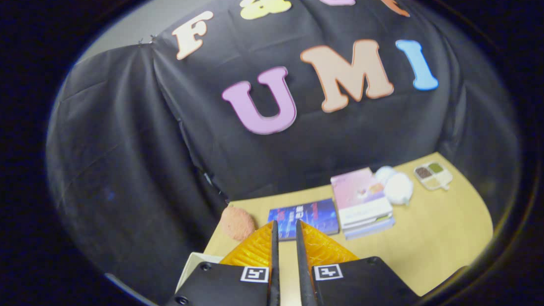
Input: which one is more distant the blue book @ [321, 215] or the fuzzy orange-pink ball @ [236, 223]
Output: The fuzzy orange-pink ball
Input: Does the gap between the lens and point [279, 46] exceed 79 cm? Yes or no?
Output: No
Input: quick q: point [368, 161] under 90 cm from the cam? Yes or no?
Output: Yes
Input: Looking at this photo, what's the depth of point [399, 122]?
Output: 53.4 cm
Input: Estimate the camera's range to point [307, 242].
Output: 9.6 cm
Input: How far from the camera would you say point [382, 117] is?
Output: 54.9 cm
